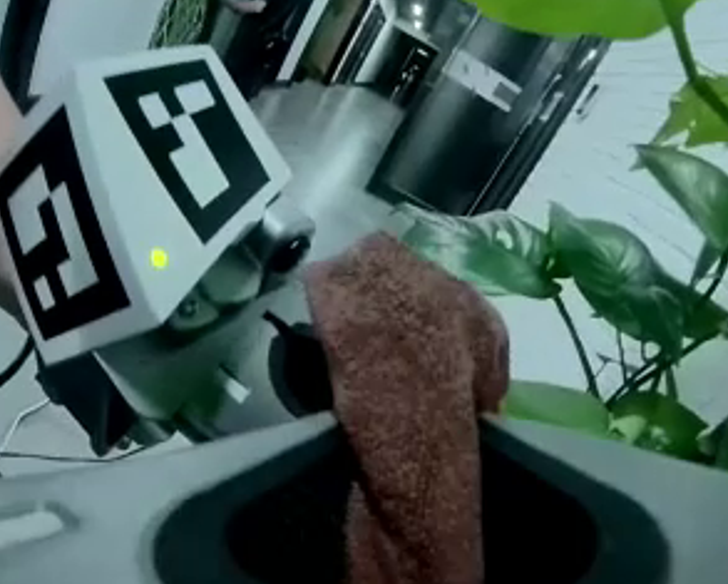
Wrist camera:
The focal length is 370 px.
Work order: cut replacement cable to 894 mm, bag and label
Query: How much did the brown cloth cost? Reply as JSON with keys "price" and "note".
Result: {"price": null, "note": "can't tell the price from a photo"}
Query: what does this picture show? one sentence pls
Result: A close-up wrist or gripper camera view of a brownish cloth between a marker-covered white device and a leafy green plant, in an indoor space.
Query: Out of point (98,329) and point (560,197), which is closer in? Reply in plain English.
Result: Checking point (98,329) against point (560,197), the one with less depth is point (98,329).
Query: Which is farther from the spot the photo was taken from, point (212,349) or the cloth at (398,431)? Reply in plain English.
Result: From the camera's viewpoint, the farther of point (212,349) and the cloth at (398,431) is point (212,349).
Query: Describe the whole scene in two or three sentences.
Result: A reddish-brown cloth hangs in the middle of the view, over the dark opening of the gripper at the bottom edge. On the left is a white device with black-and-white square markers and a small yellow-green light, and on the right are large green plant leaves. Behind them are a grey floor, a tall dark cabinet-like object and a pale wall.
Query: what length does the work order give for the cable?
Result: 894 mm
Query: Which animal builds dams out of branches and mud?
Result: Beavers build dams out of branches and mud.
